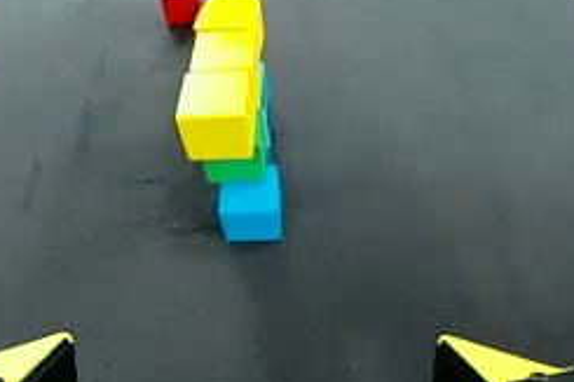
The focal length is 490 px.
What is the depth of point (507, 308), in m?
0.23
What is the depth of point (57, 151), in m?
0.33
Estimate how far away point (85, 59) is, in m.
0.39
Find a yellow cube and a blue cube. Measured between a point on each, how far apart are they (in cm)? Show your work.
Yellow cube: at (216, 104), depth ≈ 21.1 cm
Blue cube: at (247, 205), depth ≈ 24.8 cm
Gap in the image plane ≈ 4.8 cm
Depth gap = 24.8 − 21.1 = 3.7 cm
Distance = √(gap in the image plane² + depth gap²) = √(4.8² + 3.7²) = 6.1 cm
